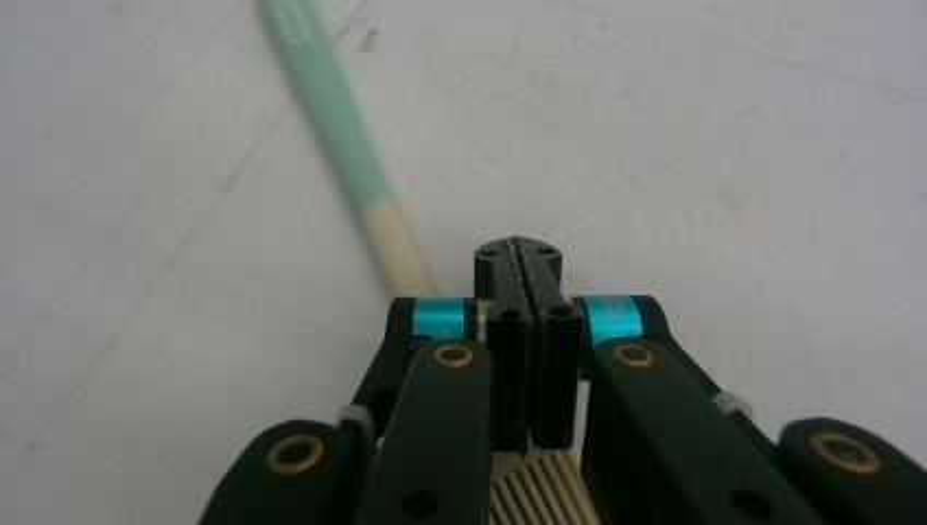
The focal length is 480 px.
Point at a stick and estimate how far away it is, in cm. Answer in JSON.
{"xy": [329, 108], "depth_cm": 14.0}
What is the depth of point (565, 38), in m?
0.151
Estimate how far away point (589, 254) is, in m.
0.119
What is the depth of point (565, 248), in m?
0.120
